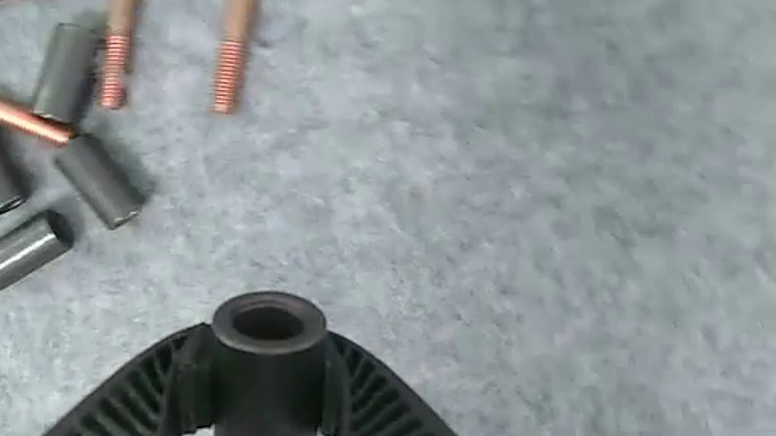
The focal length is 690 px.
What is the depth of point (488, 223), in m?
0.26
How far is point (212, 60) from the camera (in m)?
0.27
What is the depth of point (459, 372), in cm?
27.1
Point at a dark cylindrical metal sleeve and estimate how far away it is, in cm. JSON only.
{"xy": [41, 237], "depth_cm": 26.0}
